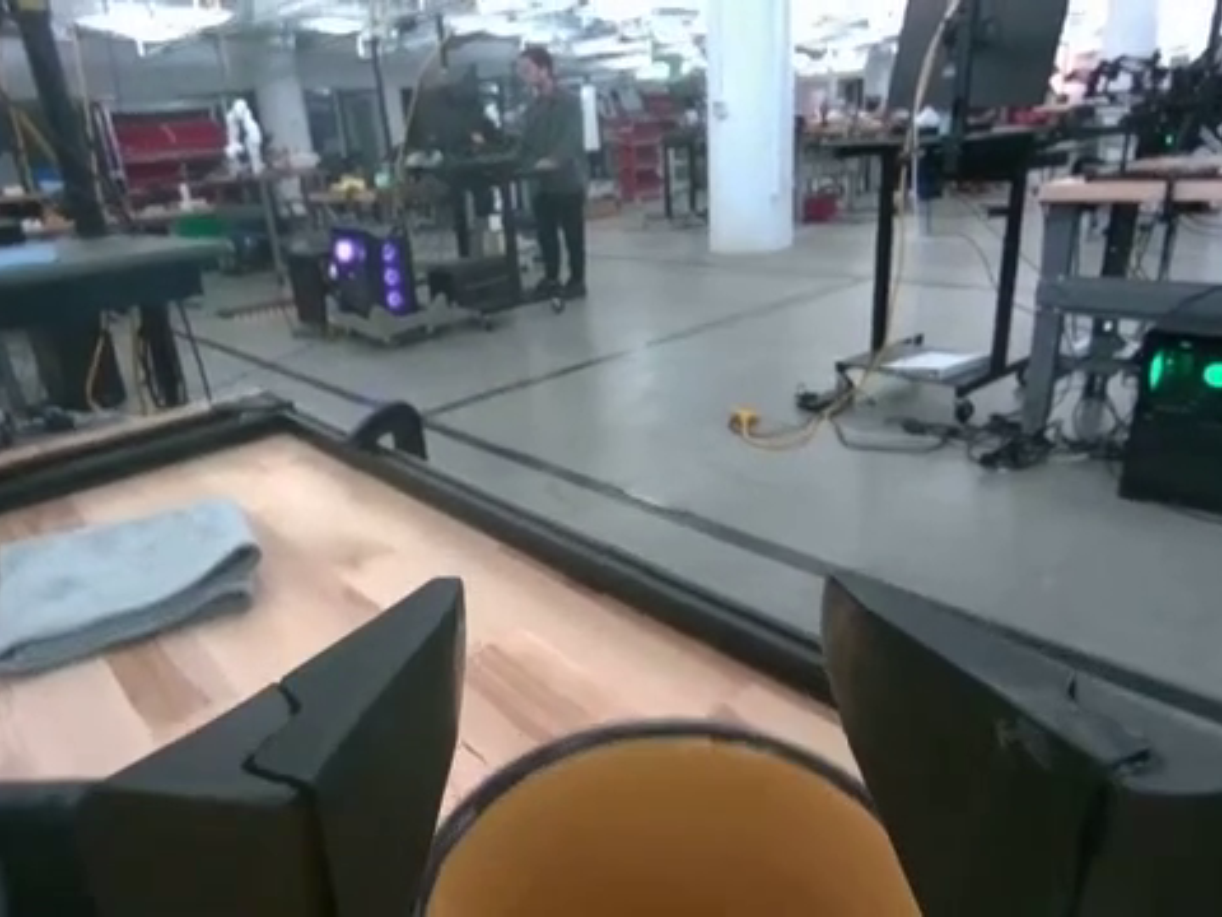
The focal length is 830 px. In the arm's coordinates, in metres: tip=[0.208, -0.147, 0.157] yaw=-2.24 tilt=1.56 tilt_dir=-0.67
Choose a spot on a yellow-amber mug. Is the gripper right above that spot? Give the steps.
Yellow-amber mug: pixel (663, 821)
Spot straight below the gripper: below the image
Offset right in the image ≈ 0.012 m
Offset up in the image ≈ 0.072 m
Image right, in the arm's axes = (cos(yaw), sin(yaw)) = (cos(-2.24), sin(-2.24)) = (-0.620, -0.784)
Image up, in the arm's axes = (-sin(yaw), cos(yaw)) = (0.784, -0.620)
Move = offset right × image right + offset up × image up = 0.012 × (-0.620, -0.784) + 0.072 × (0.784, -0.620) = (0.049, -0.054) m
New position = tip + move = (0.208, -0.147) + (0.049, -0.054) = (0.257, -0.201) m
Distance to move = √(0.049² + (-0.054)²) = 0.073 m
Lined up (within 0.02 m)? 0.073 ≥ 0.02, so no
